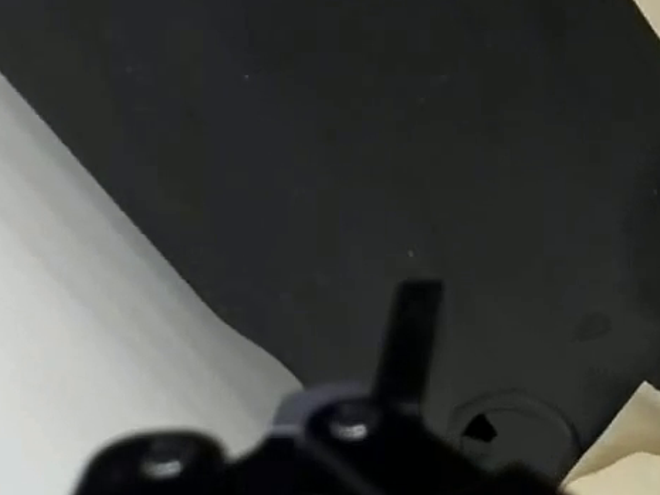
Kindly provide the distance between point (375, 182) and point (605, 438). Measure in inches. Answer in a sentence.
As the crow flies, point (375, 182) to point (605, 438) is 6.5 inches.
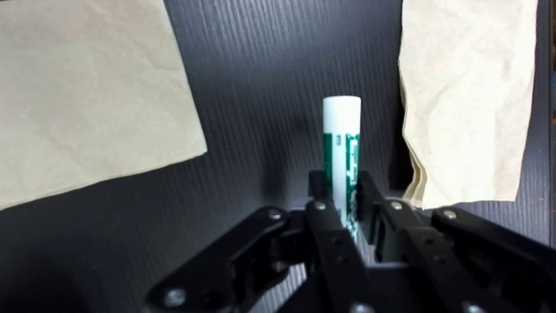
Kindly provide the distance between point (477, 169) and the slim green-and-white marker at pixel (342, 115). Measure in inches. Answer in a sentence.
As the crow flies, point (477, 169) to the slim green-and-white marker at pixel (342, 115) is 6.2 inches.
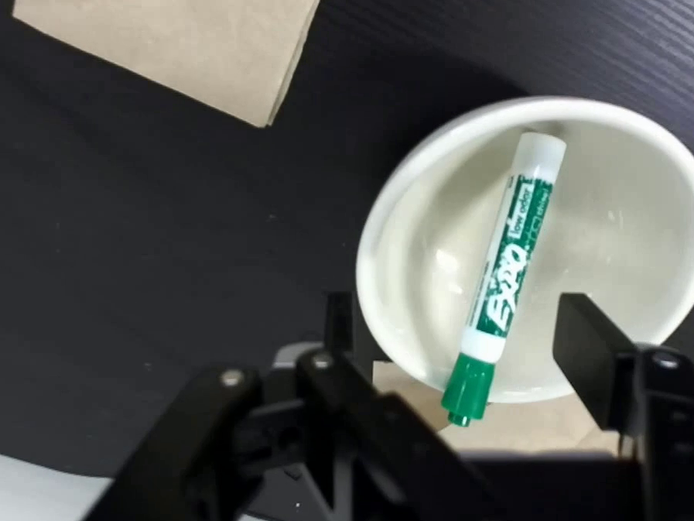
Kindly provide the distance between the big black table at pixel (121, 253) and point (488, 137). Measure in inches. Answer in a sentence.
As the crow flies, the big black table at pixel (121, 253) to point (488, 137) is 6.9 inches.
